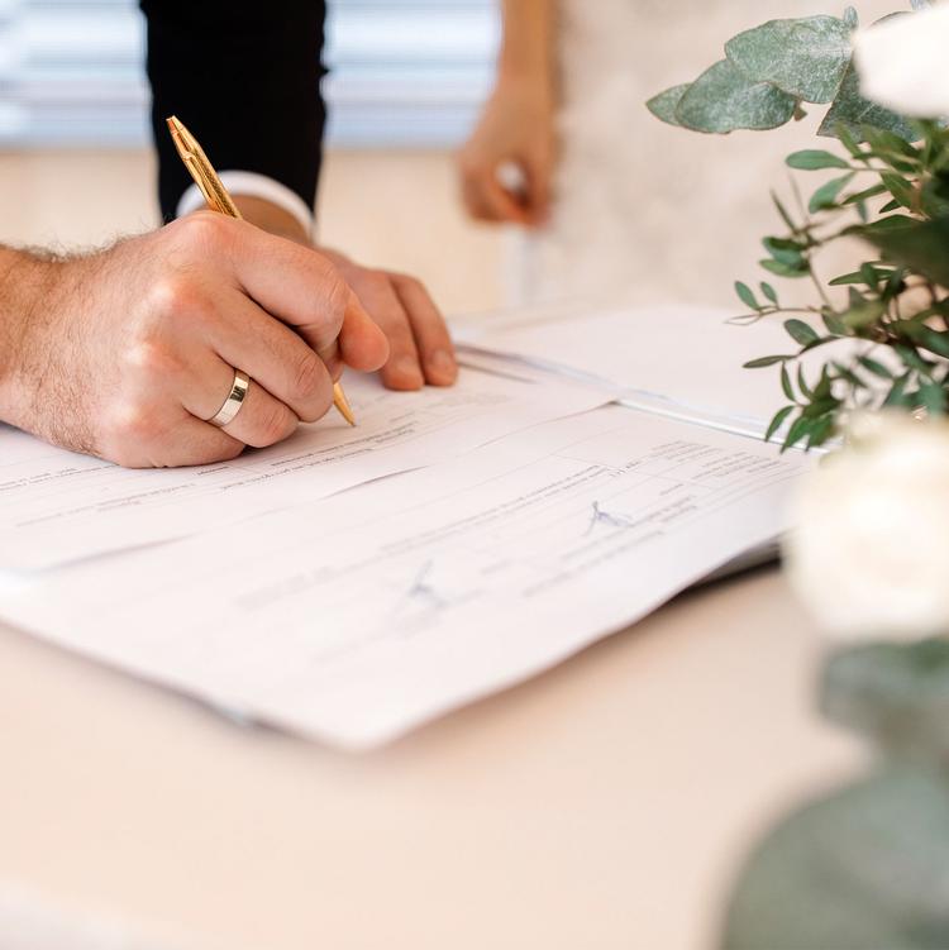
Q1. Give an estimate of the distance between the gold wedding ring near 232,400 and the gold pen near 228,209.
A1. 9 centimeters.

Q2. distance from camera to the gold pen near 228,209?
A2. 66 centimeters.

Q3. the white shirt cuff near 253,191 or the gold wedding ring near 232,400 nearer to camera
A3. The gold wedding ring.

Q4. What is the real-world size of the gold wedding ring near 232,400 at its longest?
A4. 2 centimeters.

